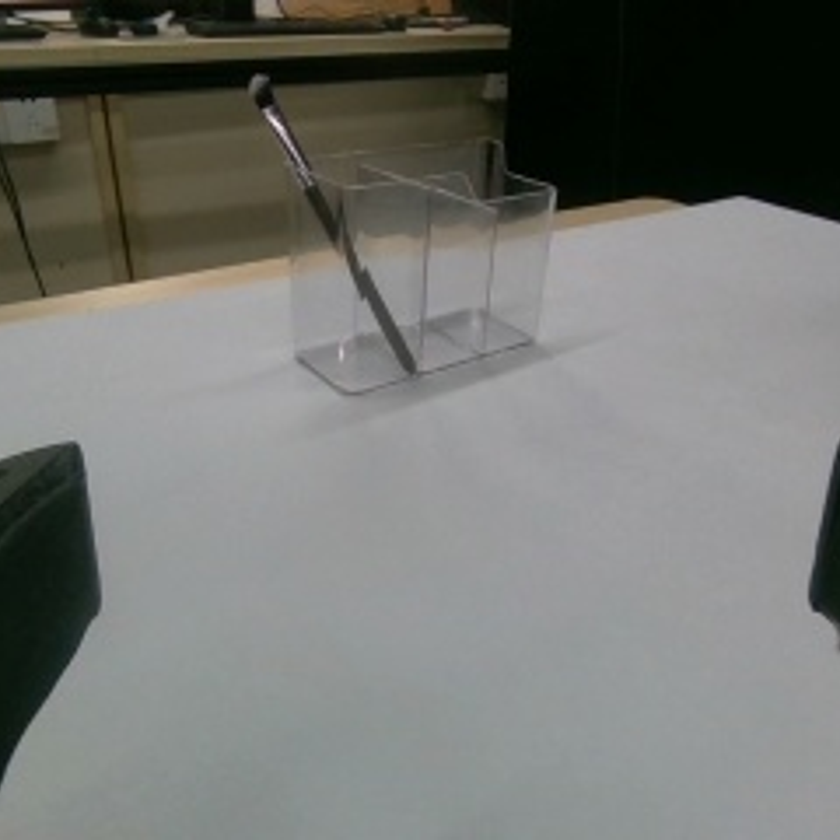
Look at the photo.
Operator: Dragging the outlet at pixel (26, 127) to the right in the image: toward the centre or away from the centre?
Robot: toward the centre
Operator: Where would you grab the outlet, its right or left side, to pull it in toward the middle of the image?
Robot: right
